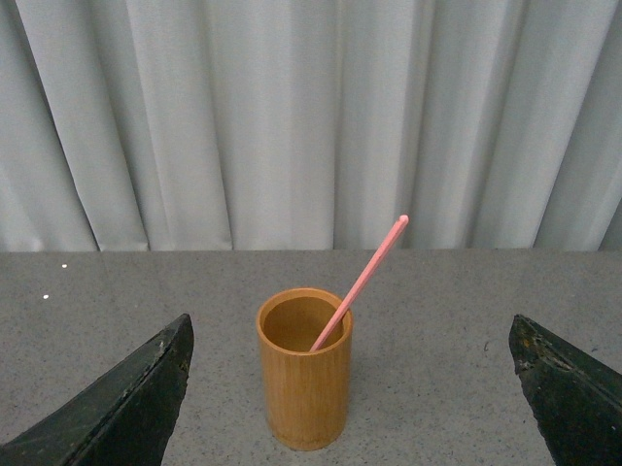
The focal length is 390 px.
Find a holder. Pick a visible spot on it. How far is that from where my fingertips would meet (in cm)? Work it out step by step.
Where the fingertips would meet: pixel (341, 324), depth: about 10.0 cm
Holder: pixel (303, 380), depth: about 30.5 cm
Forward = object depth - fingertip depth = 30.5 - 10.0 = 20.5 cm
Right of the fingertips: about -1.4 cm
Down from the fingertips: about 9.0 cm
Distance = sqrt(forward^2 + right^2 + down^2) = sqrt(20.5^2 + (-1.4)^2 + 9.0^2) = 22.4 cm
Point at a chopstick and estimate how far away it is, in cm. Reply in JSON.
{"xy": [362, 282], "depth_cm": 31.2}
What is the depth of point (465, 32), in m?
0.53
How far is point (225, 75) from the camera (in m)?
0.54
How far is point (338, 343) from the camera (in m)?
0.30
